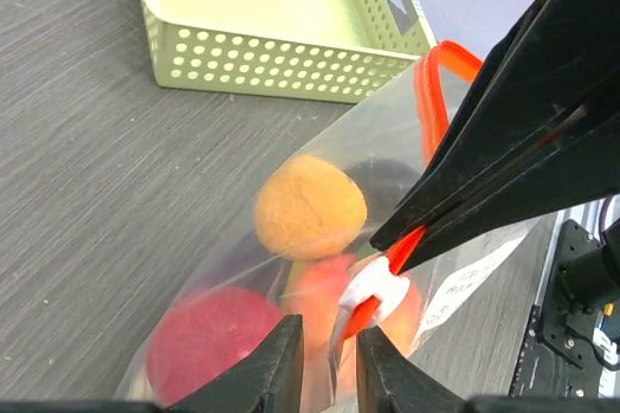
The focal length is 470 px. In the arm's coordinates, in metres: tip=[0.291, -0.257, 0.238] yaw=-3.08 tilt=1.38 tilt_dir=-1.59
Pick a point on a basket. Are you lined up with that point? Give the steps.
Basket: at (305, 43)
Spot straight below the gripper: (327, 326)
Offset right in the picture ≈ 0.028 m, after correcting for the viewing angle (in raw pixels, the point is left of the landing spot)
Offset up in the picture ≈ 0.319 m
Picture right, in the arm's axes = (cos(yaw), sin(yaw)) = (cos(-3.08), sin(-3.08)) = (-0.998, -0.062)
Picture up, in the arm's axes = (-sin(yaw), cos(yaw)) = (0.062, -0.998)
Move = offset right · picture right + offset up · picture up = 0.028 · (-0.998, -0.062) + 0.319 · (0.062, -0.998) = (-0.008, -0.320) m
Goal = tip + move = (0.291, -0.257) + (-0.008, -0.320) = (0.283, -0.577) m
Length of the move = √((-0.008)² + (-0.320)²) = 0.320 m
Lined up (within 0.02 m)? 0.320 ≥ 0.02, so no
